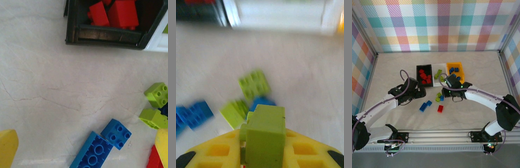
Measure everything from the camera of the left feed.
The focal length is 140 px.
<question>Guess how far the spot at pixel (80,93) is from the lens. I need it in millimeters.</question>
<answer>210mm or so.</answer>
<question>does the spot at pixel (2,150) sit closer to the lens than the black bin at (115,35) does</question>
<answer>Yes.</answer>
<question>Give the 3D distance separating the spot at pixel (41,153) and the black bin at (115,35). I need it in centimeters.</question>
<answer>I get 19.4cm.</answer>
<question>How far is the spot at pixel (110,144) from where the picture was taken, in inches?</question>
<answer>It's about 7.6in away.</answer>
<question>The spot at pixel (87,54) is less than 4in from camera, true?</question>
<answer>No.</answer>
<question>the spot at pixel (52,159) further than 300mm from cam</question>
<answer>No.</answer>
